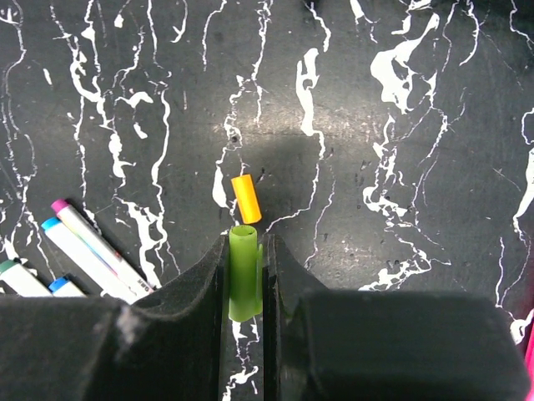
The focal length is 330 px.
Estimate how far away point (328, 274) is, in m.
0.223
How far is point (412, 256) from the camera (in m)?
0.218
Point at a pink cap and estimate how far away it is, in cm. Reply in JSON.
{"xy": [60, 204], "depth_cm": 21.6}
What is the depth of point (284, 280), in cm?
8.9
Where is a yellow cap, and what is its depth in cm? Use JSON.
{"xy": [244, 187], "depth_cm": 20.7}
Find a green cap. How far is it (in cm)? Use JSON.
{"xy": [4, 266], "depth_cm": 22.6}
